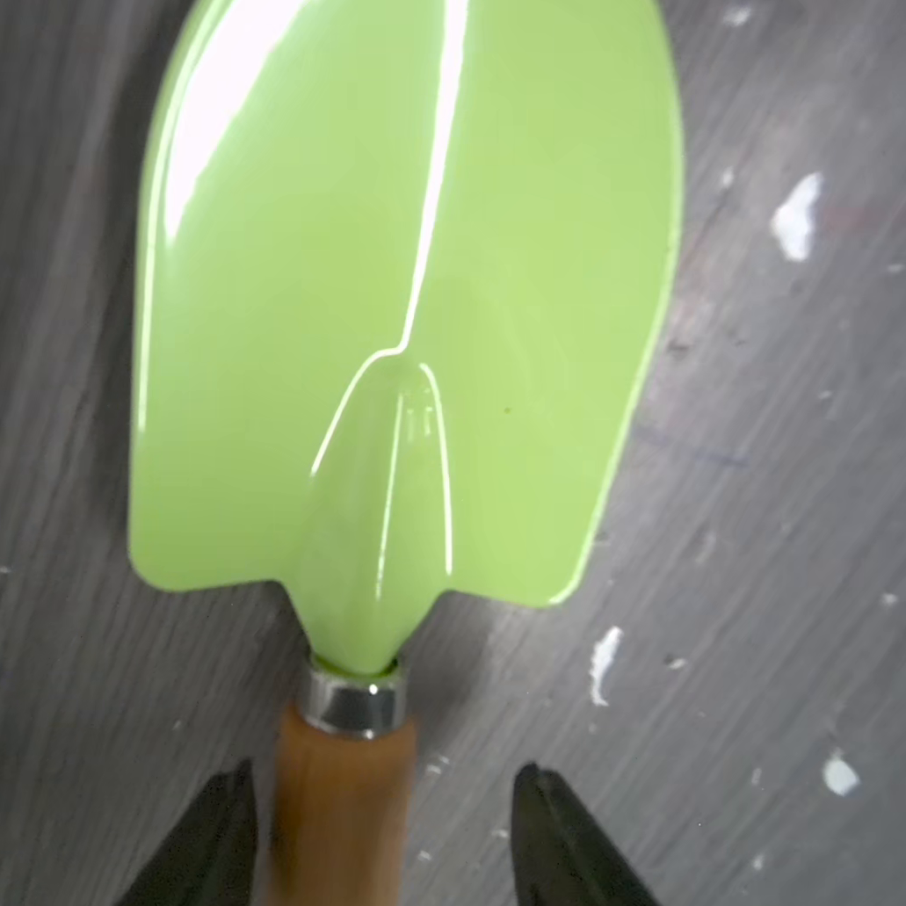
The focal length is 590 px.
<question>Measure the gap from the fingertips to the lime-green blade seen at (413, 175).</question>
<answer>About 8.9 cm straight-line.</answer>
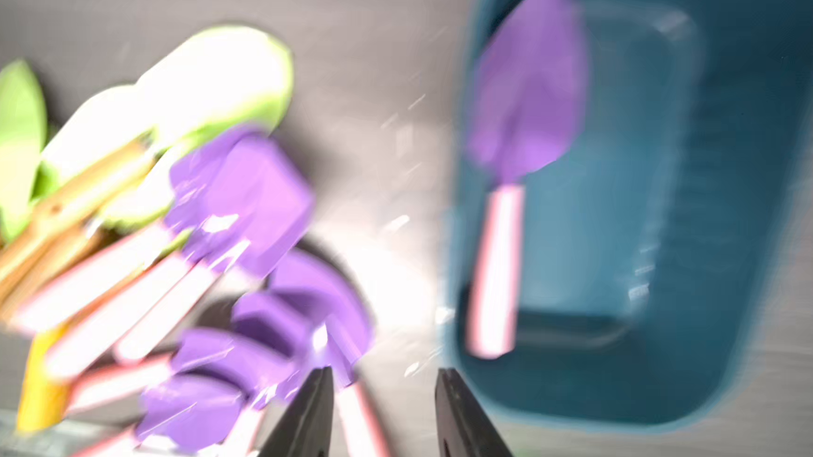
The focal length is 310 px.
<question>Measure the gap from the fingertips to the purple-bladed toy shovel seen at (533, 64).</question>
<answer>About 16.8 cm straight-line.</answer>
